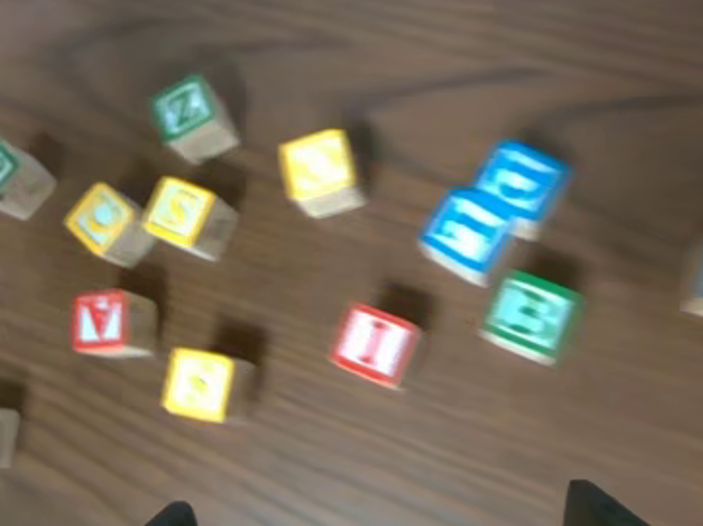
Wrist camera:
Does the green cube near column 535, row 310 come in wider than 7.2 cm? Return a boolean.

False

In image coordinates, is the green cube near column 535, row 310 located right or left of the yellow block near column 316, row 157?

Right.

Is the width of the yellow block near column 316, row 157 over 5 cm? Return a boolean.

False

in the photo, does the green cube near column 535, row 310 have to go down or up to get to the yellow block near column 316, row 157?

Up.

